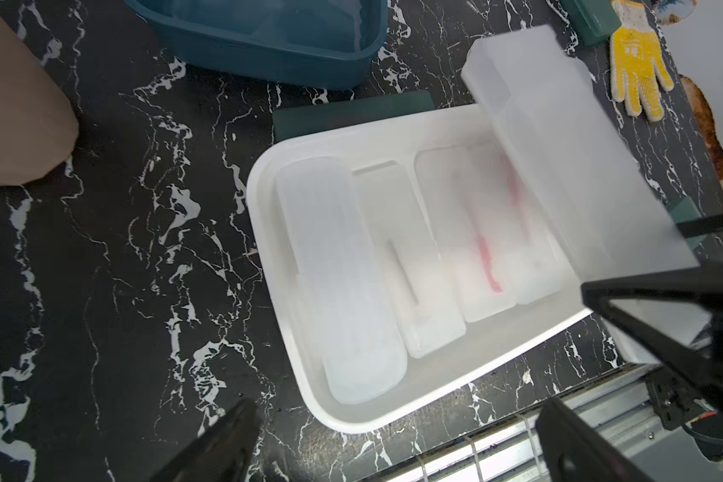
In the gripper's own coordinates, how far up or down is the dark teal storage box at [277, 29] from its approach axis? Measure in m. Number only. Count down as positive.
-0.156
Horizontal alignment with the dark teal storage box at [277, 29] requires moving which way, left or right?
left
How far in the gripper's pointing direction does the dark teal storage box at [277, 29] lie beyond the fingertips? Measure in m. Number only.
0.371
